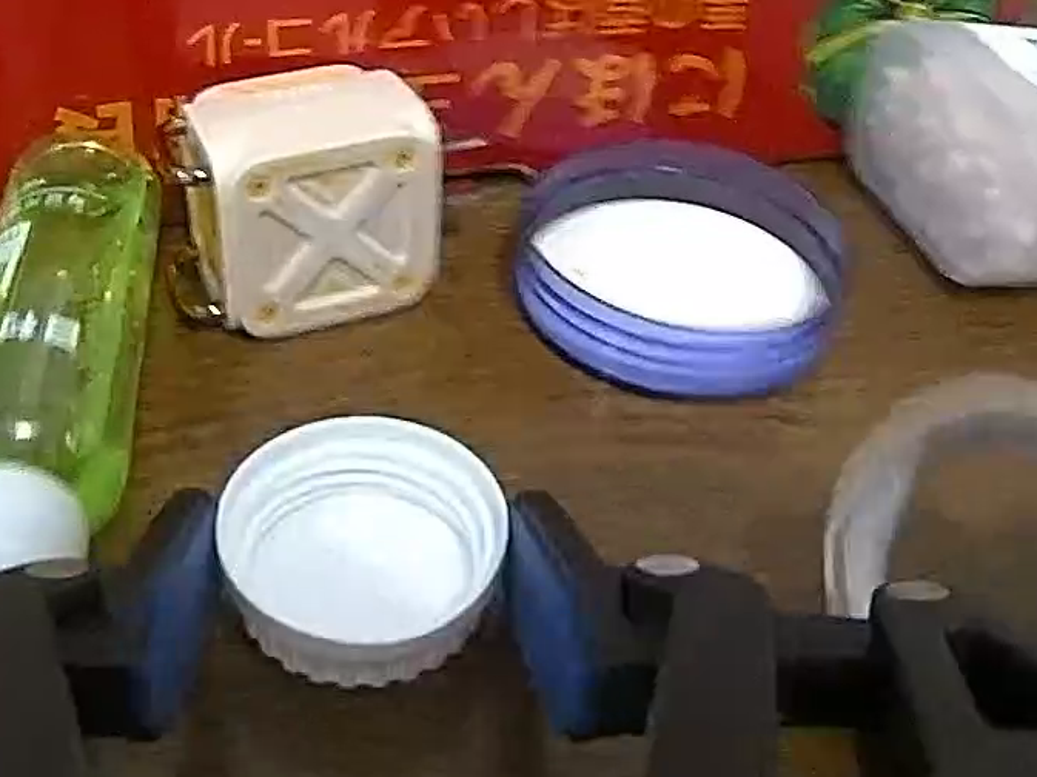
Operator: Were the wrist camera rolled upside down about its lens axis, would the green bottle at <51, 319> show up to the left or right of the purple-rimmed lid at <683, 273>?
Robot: Right
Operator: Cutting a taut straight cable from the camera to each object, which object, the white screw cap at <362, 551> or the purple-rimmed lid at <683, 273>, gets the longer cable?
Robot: The purple-rimmed lid
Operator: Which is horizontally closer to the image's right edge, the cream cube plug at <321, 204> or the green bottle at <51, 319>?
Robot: The cream cube plug
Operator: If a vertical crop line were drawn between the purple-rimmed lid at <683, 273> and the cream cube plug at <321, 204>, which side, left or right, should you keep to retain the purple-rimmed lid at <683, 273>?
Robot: Right
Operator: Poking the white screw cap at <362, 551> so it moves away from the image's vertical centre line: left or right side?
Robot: Right
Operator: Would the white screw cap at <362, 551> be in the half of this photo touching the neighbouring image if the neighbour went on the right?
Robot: No
